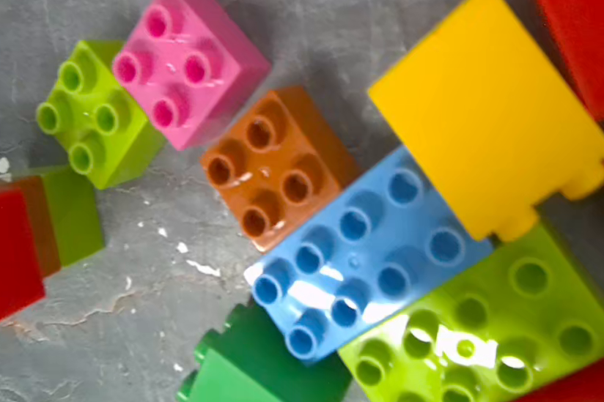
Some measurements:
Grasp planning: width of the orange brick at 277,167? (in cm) 4 centimeters
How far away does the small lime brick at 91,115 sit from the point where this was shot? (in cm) 15 centimeters
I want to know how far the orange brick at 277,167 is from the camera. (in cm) 13 centimeters
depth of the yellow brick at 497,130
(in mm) 101 millimeters
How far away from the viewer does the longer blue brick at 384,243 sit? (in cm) 12 centimeters
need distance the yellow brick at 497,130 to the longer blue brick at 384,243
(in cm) 4 centimeters
